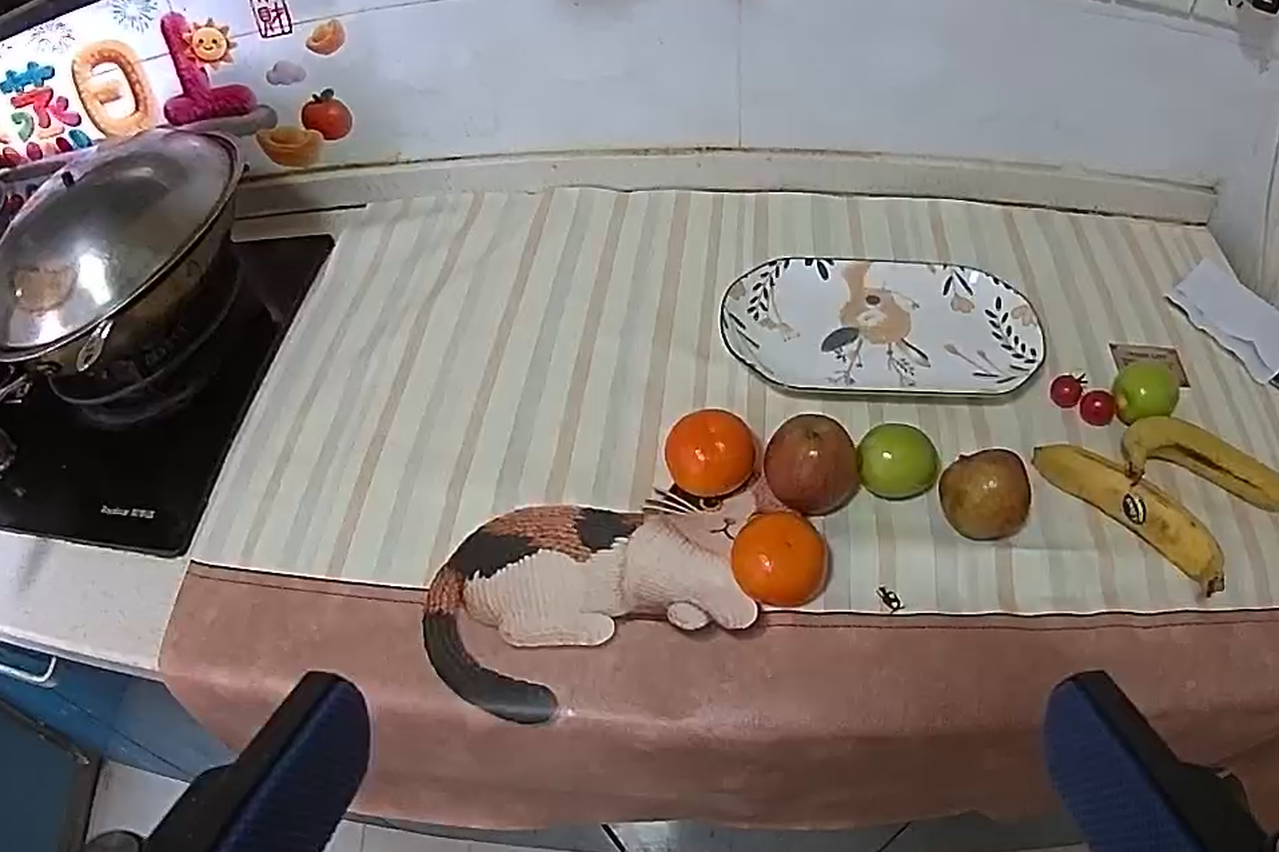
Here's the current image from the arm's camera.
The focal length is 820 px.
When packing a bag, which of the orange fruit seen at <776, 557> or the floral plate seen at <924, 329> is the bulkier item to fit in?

the floral plate

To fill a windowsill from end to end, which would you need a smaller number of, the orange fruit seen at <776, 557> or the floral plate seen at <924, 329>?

the floral plate

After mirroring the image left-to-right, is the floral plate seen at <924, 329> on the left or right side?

left

